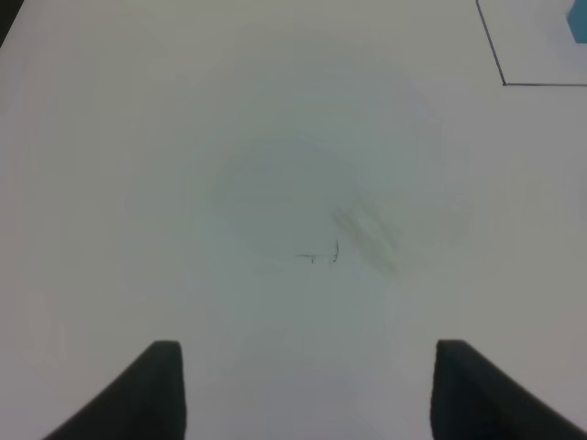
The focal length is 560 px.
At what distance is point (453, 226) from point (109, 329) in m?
0.26

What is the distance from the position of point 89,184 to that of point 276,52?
229 millimetres

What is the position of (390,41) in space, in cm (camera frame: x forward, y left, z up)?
(57.5, -10.0, 17.9)

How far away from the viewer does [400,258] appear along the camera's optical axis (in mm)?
411

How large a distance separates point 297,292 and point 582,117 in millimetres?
316

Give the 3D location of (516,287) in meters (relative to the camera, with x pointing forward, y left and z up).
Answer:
(0.397, -0.158, -0.050)

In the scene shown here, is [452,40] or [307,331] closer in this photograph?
[307,331]

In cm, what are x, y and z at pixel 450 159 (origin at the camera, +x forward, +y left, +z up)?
(47.3, -13.3, 4.8)

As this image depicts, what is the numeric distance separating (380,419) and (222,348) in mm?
108

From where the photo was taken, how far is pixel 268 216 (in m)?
0.43

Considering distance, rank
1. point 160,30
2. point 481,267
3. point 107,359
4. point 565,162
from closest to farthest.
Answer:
point 107,359
point 481,267
point 565,162
point 160,30

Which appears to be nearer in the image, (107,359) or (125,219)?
(107,359)

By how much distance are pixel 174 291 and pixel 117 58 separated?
269 mm

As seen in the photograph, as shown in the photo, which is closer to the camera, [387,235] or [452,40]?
[387,235]

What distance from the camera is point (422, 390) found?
0.35 metres

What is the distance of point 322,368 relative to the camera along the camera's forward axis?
1.177 ft

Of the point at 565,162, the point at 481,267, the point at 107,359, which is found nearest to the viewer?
the point at 107,359

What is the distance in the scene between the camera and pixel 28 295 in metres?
0.39

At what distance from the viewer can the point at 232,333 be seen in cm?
37.3

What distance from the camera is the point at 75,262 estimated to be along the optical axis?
1.333 feet

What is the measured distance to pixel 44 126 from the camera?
1.599ft

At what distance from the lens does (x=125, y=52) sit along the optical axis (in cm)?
55.0

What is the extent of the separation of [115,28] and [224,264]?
30.8 cm
